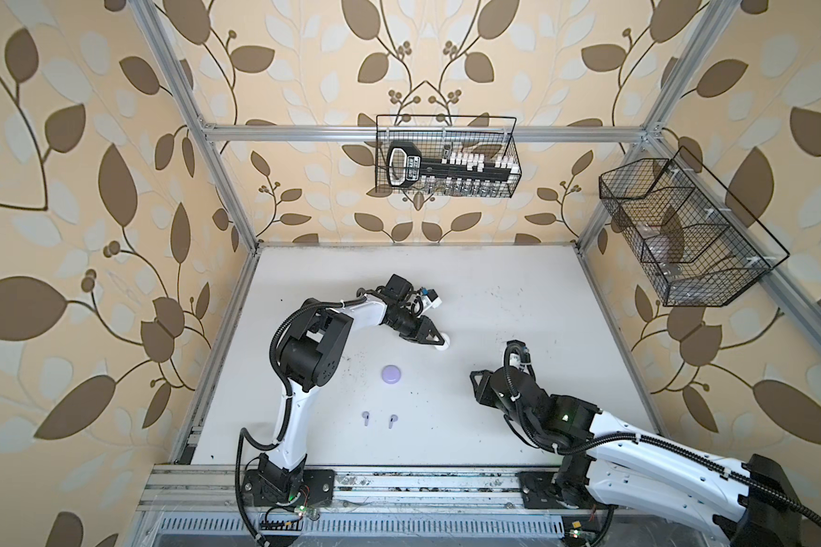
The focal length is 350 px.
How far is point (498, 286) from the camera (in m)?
1.107
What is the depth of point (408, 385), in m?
0.912
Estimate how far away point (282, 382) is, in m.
0.567
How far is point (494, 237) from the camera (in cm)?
124.1
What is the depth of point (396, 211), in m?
1.154
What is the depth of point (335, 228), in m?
1.215
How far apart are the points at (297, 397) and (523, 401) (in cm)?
38.3
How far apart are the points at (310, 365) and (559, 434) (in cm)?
41.5
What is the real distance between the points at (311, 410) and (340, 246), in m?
0.692
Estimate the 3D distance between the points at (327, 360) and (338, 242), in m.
0.757
